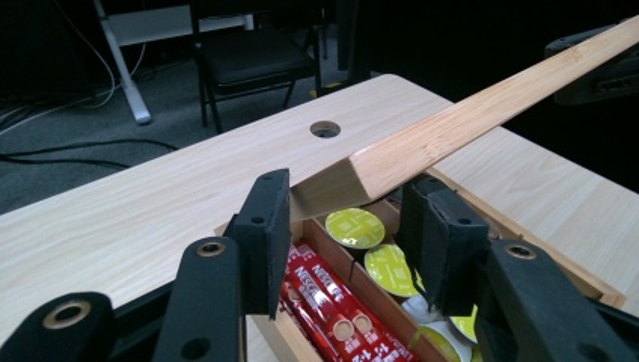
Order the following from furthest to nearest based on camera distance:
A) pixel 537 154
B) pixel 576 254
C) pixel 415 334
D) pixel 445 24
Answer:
pixel 445 24 > pixel 537 154 > pixel 576 254 > pixel 415 334

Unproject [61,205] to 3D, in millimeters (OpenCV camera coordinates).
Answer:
(-313, 30, 392)

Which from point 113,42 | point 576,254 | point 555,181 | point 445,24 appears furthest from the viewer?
point 113,42

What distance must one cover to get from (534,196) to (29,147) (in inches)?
73.16

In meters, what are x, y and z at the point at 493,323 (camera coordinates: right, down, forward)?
(0.038, 0.031, 0.070)

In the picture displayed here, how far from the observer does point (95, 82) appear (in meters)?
1.77

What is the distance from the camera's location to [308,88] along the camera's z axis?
191.0 cm

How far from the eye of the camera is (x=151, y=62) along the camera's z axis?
2.04 meters

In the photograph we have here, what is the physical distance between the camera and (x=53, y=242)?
1.162 ft

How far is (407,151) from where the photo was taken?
8.5cm

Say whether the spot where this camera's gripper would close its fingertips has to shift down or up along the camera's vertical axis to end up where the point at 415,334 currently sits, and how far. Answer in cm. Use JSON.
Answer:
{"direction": "down", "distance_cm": 10.1}

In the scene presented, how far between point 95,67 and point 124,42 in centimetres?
21.9

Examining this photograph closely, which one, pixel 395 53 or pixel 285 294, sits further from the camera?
pixel 395 53

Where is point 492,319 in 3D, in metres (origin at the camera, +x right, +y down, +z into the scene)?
(0.037, 0.030, 0.070)

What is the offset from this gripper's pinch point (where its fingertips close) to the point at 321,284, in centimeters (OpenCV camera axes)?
(-0.8, 7.7, 15.6)

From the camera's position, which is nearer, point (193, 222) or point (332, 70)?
point (193, 222)

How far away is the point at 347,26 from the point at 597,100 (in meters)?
1.54

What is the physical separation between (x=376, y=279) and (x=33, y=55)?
1814 millimetres

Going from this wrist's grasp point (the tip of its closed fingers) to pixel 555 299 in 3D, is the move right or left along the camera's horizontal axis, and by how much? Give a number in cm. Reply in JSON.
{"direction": "right", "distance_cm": 3.0}

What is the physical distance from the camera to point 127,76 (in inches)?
68.35

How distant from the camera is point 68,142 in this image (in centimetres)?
146.2

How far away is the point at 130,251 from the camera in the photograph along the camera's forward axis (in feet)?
1.15

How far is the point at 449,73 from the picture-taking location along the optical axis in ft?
3.86

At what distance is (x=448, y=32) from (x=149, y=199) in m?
1.12

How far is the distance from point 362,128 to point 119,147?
133.4 centimetres

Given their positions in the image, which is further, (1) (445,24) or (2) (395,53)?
(2) (395,53)

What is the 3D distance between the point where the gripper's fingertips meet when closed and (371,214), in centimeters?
20.0
